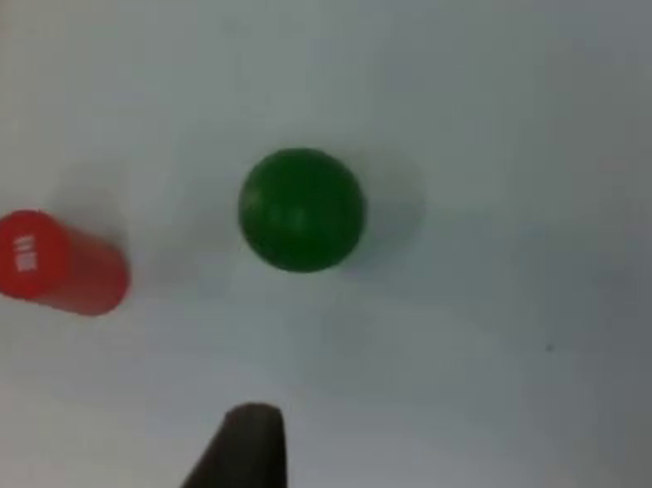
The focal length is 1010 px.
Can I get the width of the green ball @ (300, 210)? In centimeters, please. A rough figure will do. 4 cm
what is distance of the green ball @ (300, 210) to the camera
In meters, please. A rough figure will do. Somewhere near 0.34 m.
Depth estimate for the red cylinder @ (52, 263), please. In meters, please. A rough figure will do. Looks like 0.32 m.
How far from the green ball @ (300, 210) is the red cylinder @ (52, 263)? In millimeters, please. That's roughly 81 mm.
